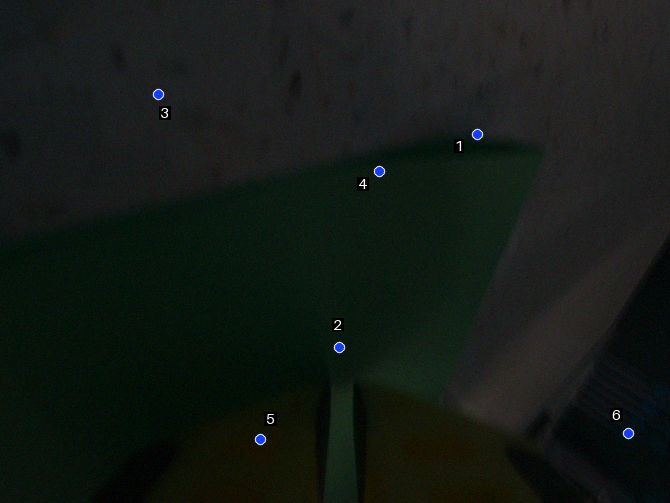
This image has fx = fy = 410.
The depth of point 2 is 3 in.
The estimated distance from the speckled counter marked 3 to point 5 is 2 in.
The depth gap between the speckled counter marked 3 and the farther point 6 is 24 in.
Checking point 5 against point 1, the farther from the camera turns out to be point 1.
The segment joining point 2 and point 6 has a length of 31 in.
